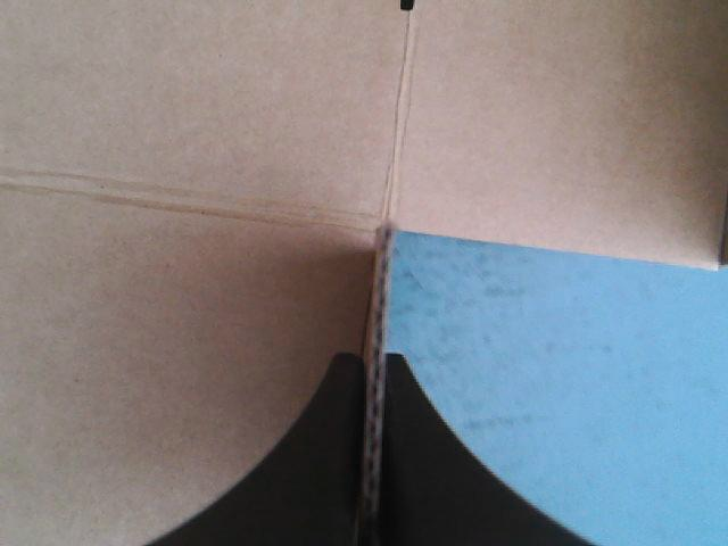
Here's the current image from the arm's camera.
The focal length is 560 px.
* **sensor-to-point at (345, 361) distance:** 11.4 centimeters.
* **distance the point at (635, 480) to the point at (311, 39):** 20.6 centimeters.
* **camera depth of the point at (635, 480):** 22.3 centimeters.
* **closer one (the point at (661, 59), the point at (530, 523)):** The point at (530, 523).
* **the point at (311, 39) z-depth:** 18.5 centimeters.
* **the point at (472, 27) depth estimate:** 19.4 centimeters.
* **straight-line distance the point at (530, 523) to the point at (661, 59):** 19.7 centimeters.
